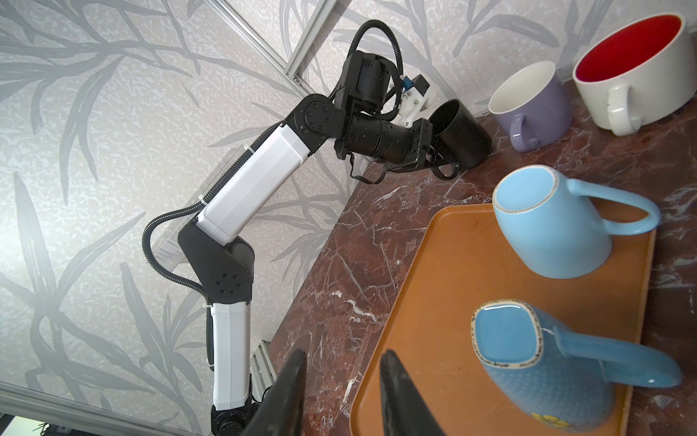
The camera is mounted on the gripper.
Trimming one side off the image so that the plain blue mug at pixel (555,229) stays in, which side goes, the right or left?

left

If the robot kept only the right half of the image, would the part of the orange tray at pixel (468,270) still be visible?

yes

